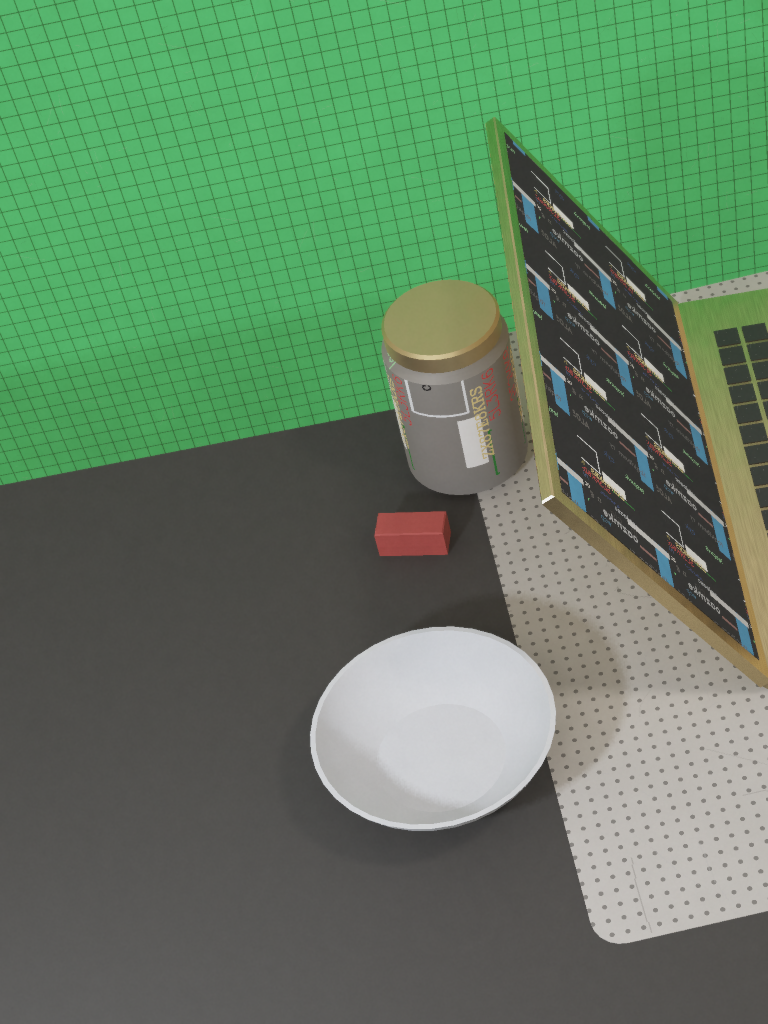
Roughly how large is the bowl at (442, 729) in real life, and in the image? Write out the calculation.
True size ≈ 14.0 cm
Edge pixels: (311, 729), (554, 729)
Apparent size = 554 - 311 = 243 px
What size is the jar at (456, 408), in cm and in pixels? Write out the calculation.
True size ≈ 14.0 cm
Edge pixels: (434, 281), (471, 493)
Apparent size = sqrt((471 - 434)^2 + (493 - 281)^2) = 215 px
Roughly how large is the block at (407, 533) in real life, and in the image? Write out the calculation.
True size ≈ 4.8 cm
Edge pixels: (375, 534), (450, 532)
Apparent size = sqrt((450 - 375)^2 + (534 - 532)^2) = 75 px
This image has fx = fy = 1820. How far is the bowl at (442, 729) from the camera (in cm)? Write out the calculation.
Distance from the camera = focal length * true size / apparent size = 1820 * 14.0 / 243 = 104.9 cm
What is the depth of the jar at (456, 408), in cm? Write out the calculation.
Distance from the camera = focal length * true size / apparent size = 1820 * 14.0 / 215 = 118.5 cm
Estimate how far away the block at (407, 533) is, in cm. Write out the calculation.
Distance from the camera = focal length * true size / apparent size = 1820 * 4.8 / 75 = 116.5 cm
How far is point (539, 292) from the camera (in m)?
1.055
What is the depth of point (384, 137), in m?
1.536
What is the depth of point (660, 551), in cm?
100.0
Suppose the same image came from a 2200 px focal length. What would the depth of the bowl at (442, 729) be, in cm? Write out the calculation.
Distance from the camera = focal length * true size / apparent size = 2200 * 14.0 / 243 = 126.7 cm
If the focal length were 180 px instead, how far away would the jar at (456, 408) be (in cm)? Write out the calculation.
Distance from the camera = focal length * true size / apparent size = 180 * 14.0 / 215 = 11.7 cm
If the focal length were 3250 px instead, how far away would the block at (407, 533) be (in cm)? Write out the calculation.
Distance from the camera = focal length * true size / apparent size = 3250 * 4.8 / 75 = 208.0 cm
